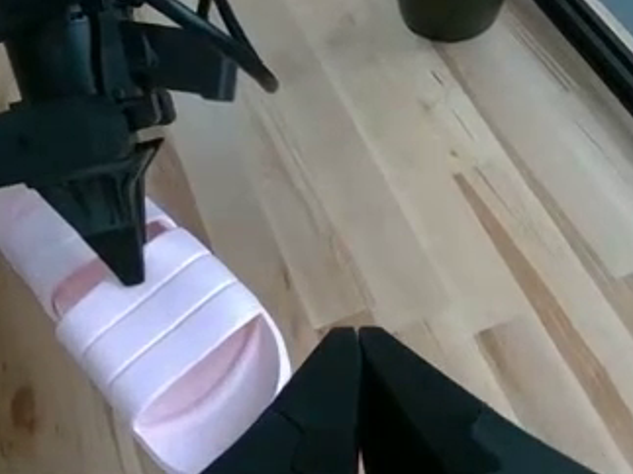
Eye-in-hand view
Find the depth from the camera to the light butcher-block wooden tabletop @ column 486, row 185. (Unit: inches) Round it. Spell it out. Eighteen inches.
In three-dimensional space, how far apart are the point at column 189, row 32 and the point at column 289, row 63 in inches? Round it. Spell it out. Ten inches.
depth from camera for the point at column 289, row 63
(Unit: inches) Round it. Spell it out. Twenty-one inches.
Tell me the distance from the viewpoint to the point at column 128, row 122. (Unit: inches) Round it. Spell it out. Eleven inches.
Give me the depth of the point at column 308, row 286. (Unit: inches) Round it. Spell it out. Seventeen inches.
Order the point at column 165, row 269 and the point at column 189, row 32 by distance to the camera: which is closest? The point at column 189, row 32.
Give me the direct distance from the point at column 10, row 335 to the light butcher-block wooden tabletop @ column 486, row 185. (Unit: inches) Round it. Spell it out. Fourteen inches.
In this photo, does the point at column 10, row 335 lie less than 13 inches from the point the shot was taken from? No.
